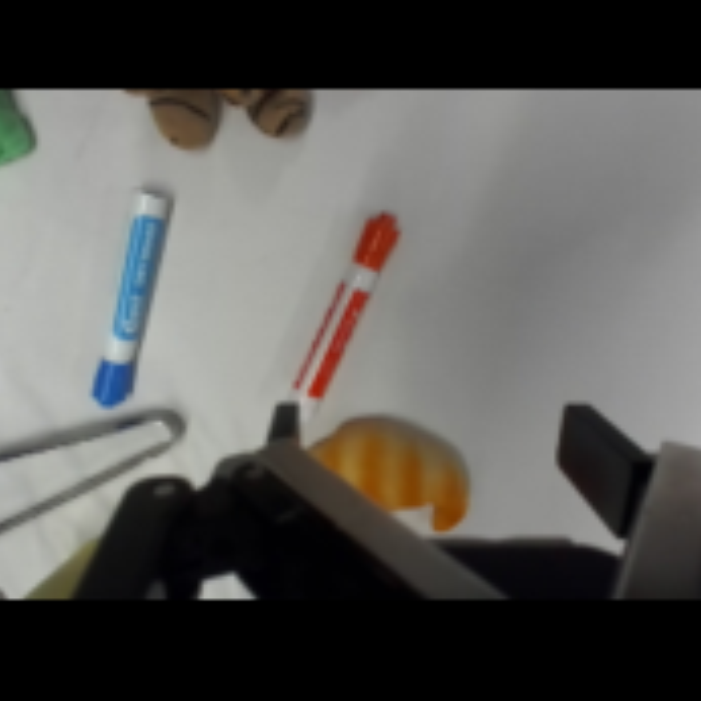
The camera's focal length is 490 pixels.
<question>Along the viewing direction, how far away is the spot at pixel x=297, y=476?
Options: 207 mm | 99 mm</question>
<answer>99 mm</answer>
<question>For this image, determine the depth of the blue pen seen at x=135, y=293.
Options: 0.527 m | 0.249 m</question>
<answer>0.249 m</answer>
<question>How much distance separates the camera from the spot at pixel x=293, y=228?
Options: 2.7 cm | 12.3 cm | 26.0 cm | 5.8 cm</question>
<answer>26.0 cm</answer>
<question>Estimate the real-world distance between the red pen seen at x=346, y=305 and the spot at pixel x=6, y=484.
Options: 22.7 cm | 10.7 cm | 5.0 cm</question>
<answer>22.7 cm</answer>
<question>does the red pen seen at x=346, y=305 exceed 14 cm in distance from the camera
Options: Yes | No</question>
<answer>Yes</answer>
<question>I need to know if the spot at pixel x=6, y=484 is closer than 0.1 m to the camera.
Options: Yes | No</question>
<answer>No</answer>
